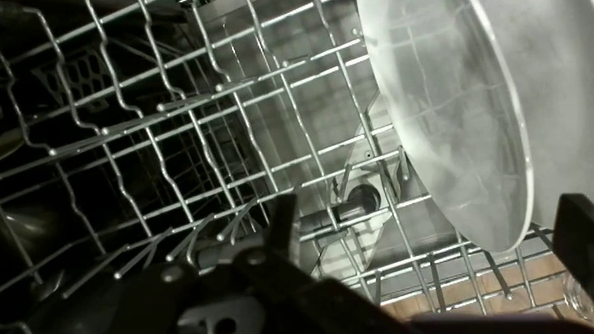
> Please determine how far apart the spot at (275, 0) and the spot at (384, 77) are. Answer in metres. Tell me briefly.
Close to 0.460 m.
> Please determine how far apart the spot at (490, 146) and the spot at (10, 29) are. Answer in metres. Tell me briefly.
Close to 0.373 m.
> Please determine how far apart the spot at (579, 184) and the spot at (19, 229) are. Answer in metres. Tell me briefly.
Close to 0.404 m.
